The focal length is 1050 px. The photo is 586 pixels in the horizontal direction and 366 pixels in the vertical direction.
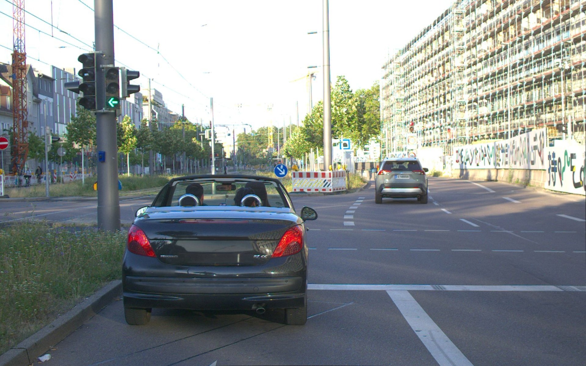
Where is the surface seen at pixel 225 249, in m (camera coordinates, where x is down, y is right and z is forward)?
(0.60, -0.57, 9.07)

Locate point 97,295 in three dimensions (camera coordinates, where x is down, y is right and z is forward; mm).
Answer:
(1192, -1992, 10787)

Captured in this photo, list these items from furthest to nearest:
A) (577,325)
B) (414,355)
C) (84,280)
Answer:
(84,280)
(577,325)
(414,355)

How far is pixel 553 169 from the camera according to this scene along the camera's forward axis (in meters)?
52.0

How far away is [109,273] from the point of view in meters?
12.2

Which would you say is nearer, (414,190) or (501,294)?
(501,294)

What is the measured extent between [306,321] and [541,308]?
9.48 ft

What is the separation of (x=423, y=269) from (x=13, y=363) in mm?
8275

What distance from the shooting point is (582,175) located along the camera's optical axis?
44458mm

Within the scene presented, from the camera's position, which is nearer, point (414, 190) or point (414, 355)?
point (414, 355)

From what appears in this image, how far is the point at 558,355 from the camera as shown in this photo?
8279 mm

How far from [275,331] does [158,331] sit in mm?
1046

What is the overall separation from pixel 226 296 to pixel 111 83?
38.4 feet

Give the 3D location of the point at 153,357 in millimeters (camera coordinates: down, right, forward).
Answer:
(1366, -1062, 8085)

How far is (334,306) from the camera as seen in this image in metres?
11.0

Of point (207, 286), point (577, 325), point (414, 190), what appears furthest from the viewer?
point (414, 190)

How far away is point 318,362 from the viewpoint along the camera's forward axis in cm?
793

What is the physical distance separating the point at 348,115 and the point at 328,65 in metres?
4.83

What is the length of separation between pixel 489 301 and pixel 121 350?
4677 mm

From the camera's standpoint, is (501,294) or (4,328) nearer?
(4,328)

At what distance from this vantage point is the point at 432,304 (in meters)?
11.1

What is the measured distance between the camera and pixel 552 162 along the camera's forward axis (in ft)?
171

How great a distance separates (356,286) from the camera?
1261 centimetres
